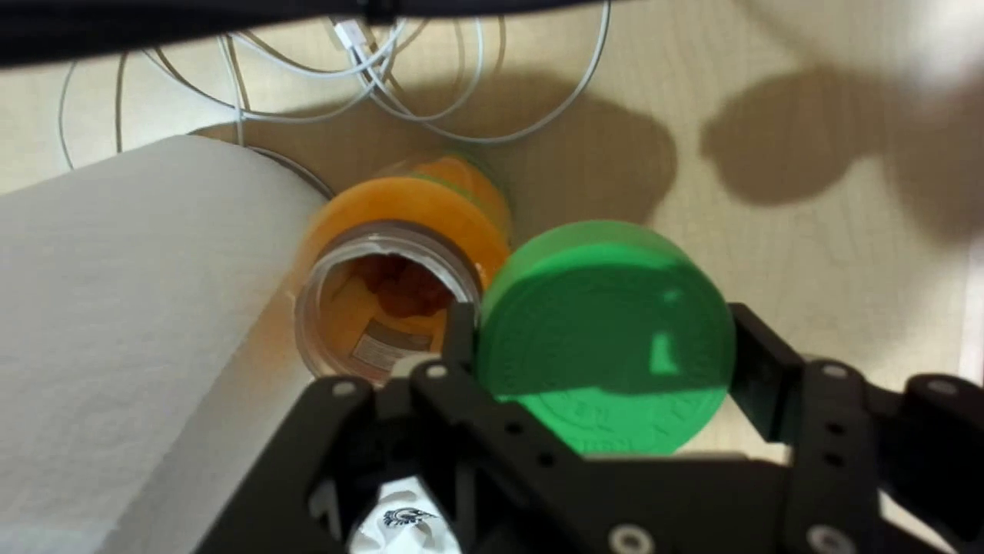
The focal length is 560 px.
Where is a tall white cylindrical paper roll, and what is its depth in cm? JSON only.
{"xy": [131, 332], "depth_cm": 16.5}
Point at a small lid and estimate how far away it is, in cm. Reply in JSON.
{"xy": [608, 328], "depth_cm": 14.7}
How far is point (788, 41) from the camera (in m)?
0.327
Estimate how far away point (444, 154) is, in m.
0.348
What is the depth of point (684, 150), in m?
0.347
